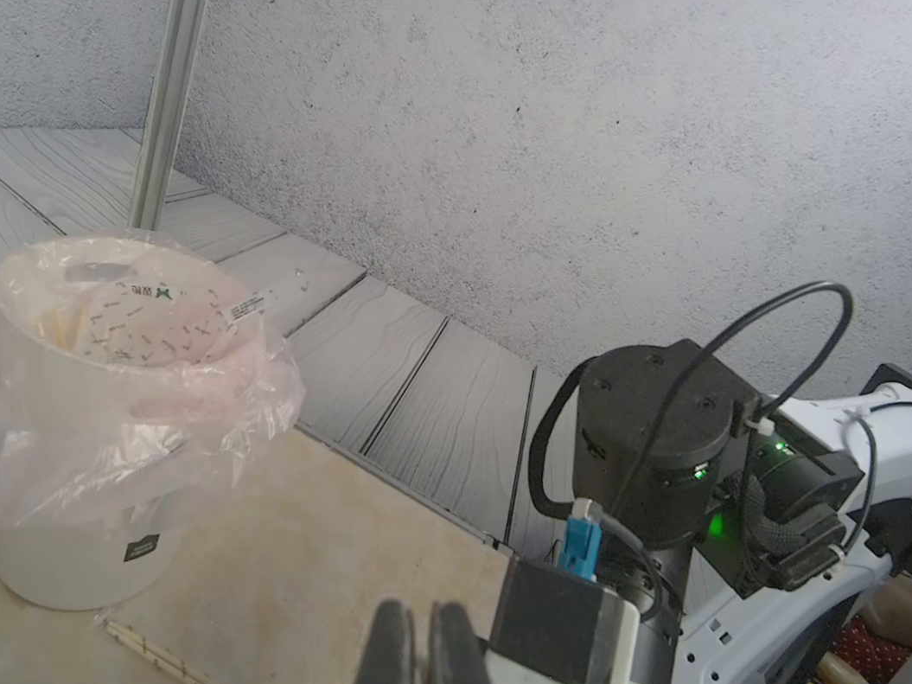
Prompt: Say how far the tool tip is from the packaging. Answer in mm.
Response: 345 mm

